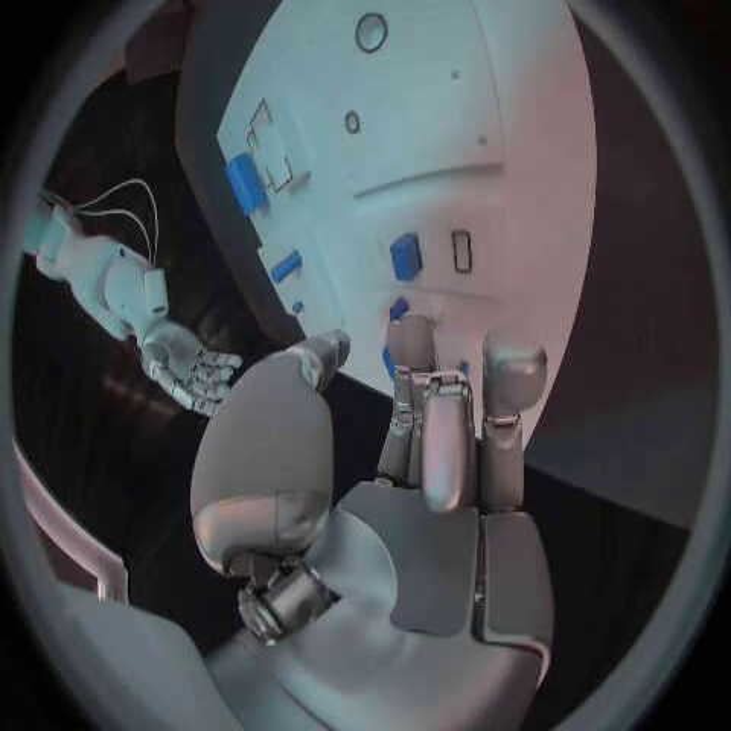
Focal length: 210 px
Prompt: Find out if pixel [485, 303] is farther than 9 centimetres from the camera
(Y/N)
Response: Y

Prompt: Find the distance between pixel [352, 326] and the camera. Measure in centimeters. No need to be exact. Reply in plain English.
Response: Estimated at 26 centimetres.

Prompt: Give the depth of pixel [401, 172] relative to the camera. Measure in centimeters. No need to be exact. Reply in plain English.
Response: About 10 centimetres.

